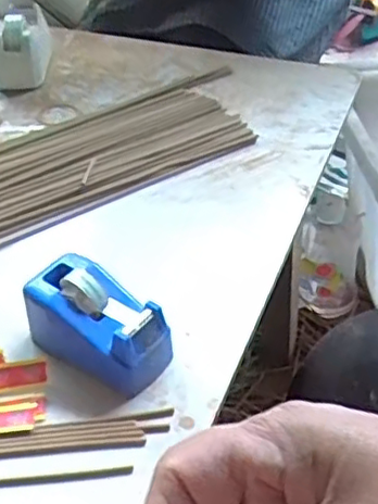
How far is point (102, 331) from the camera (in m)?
0.450
